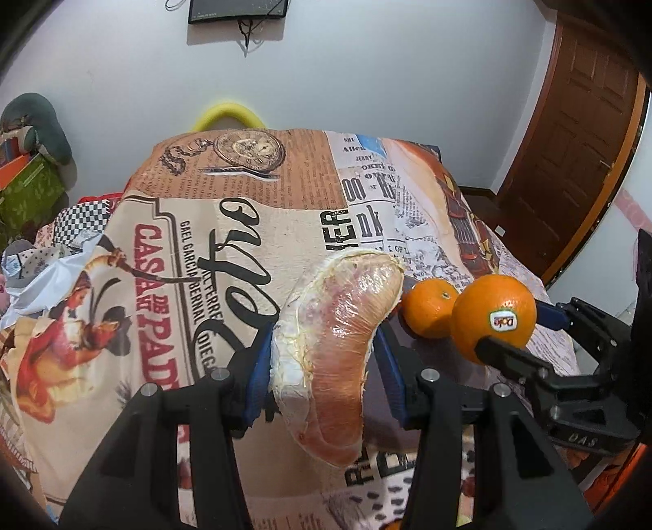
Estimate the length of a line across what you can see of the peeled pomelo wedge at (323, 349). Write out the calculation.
True size ≈ 4.2 cm
Edges: (272, 336), (367, 361)
Apparent size = √((367 − 272)² + (361 − 336)²) = 98 px
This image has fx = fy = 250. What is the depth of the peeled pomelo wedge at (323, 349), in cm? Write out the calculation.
Depth = focal length × true size / apparent size = 250 × 4.2 / 98 = 10.7 cm
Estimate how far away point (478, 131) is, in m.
1.356
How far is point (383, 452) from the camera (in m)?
0.155
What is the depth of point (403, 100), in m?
1.103
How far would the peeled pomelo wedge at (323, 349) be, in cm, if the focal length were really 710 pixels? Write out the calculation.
Depth = focal length × true size / apparent size = 710 × 4.2 / 98 = 30.4 cm
